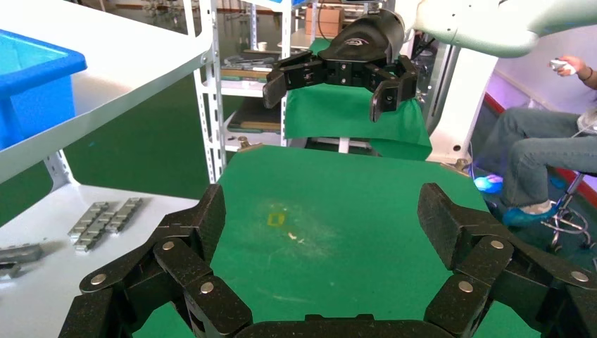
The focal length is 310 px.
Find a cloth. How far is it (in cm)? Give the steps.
Position in the image: (326, 107)
Endpoints: (287, 105), (427, 133)
Span in pixels = √((427 - 287)² + (133 - 105)²) = 143 px
Real span ≈ 61.9 cm
Distance = focal length × real span / span in pixels = 310 × 61.9 / 143 = 134.2 cm
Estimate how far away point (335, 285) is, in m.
0.474
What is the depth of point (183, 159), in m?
2.245
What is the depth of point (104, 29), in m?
0.526
